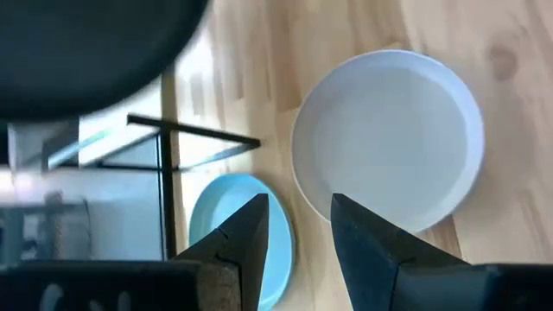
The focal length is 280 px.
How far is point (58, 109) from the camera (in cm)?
15.2
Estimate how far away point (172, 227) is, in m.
0.47
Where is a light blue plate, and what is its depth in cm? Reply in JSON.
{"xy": [233, 189], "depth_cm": 40.2}
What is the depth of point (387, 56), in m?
0.28
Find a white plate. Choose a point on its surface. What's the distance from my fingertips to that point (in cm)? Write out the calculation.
Where the fingertips would meet: pixel (304, 206), depth ≈ 11.0 cm
White plate: pixel (389, 132), depth ≈ 28.7 cm
Forward = object depth − fingertip depth = 28.7 − 11.0 = 17.7 cm
Right of the fingertips ≈ 10.4 cm
Down from the fingertips ≈ -4.5 cm
Straight-line distance = √(forward² + right² + down²) = √(17.7² + 10.4² + (-4.5)²) = 21.0 cm
